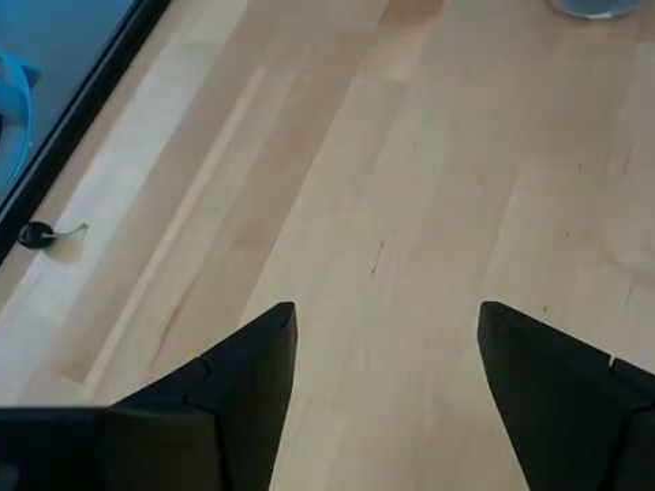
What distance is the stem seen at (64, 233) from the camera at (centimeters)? About 37.4 centimetres
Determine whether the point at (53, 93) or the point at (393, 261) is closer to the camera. The point at (393, 261)
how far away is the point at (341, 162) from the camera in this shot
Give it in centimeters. About 32.7 centimetres
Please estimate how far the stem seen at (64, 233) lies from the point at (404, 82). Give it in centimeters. About 30.5 centimetres
